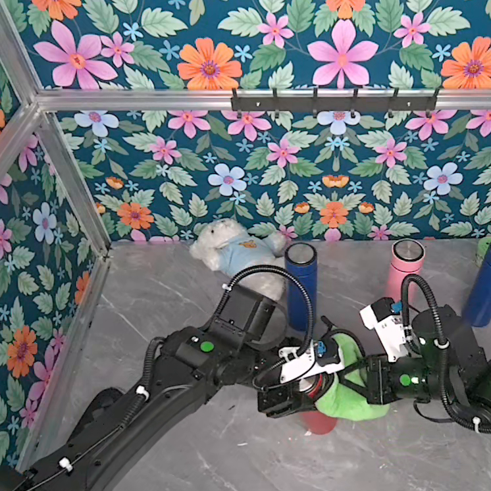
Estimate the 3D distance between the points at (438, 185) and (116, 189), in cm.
76.1
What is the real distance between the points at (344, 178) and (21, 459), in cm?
88.8
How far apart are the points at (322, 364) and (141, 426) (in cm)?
26.1
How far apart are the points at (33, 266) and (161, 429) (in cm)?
67.0
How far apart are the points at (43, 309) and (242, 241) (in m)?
0.448
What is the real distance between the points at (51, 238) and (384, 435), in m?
0.823
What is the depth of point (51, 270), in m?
1.052
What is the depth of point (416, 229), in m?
1.240
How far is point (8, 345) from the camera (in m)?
0.910
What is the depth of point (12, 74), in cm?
89.2
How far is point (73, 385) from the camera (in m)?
0.995
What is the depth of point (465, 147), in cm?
106.2
